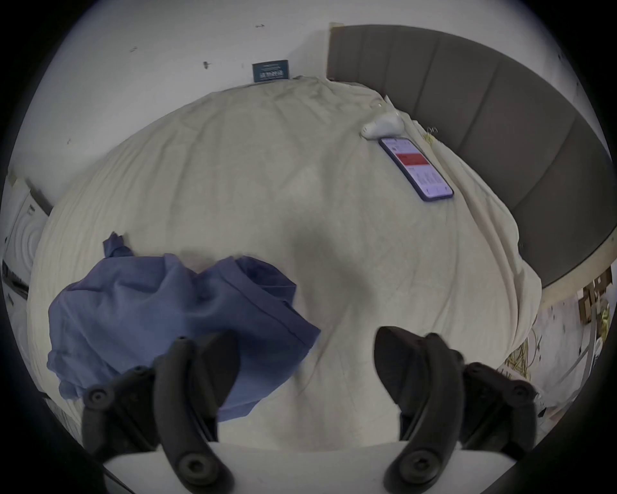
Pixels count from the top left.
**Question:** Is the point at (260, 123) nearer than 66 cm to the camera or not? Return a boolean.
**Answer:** True

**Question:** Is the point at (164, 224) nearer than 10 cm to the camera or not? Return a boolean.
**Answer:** False

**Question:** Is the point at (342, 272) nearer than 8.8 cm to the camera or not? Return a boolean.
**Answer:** False

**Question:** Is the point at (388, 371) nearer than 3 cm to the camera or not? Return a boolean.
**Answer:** False

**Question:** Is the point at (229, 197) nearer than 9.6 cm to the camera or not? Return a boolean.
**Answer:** False

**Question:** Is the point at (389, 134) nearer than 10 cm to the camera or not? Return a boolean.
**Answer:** False

